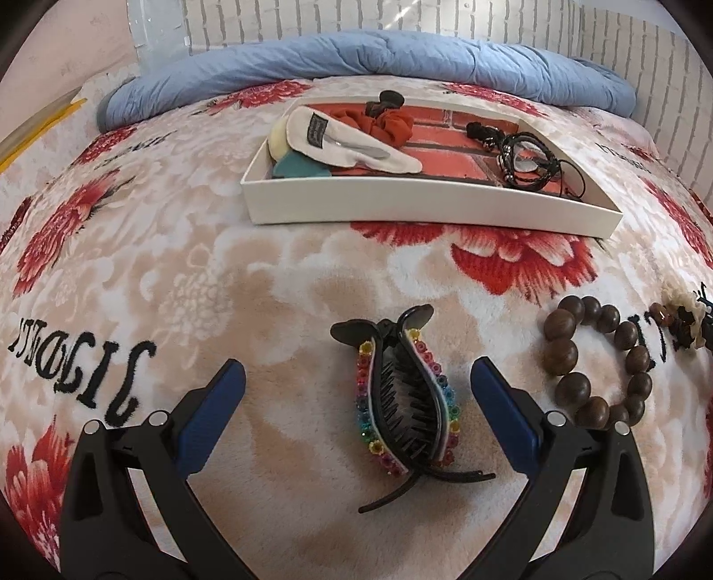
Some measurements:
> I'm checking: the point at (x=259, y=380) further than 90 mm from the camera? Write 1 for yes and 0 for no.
1
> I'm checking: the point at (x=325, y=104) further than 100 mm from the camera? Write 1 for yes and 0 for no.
1
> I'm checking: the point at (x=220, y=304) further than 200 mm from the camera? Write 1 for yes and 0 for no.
0
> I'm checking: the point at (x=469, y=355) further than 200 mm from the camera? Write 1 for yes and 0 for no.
0
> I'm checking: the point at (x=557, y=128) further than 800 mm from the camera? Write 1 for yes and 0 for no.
0
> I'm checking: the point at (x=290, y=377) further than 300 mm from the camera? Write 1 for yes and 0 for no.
0
